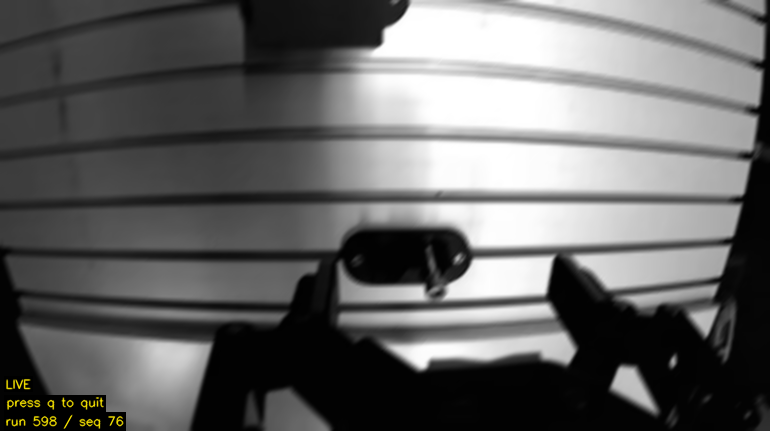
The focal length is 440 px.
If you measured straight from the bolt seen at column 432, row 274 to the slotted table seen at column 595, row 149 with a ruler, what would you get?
About 175mm
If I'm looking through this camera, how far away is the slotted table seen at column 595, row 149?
About 331mm
